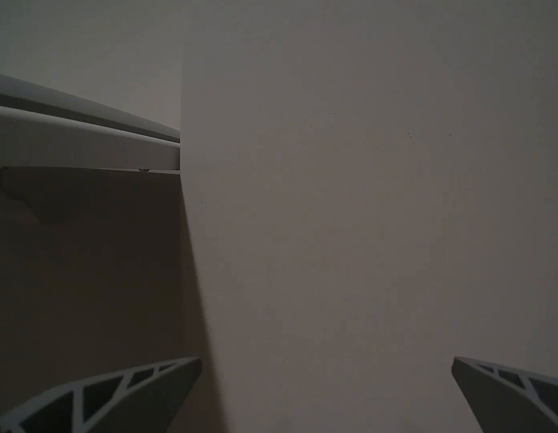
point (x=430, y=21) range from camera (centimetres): 23.9
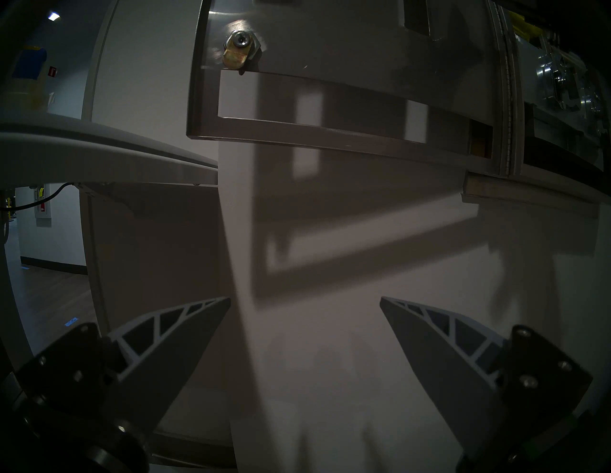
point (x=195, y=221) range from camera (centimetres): 39.0
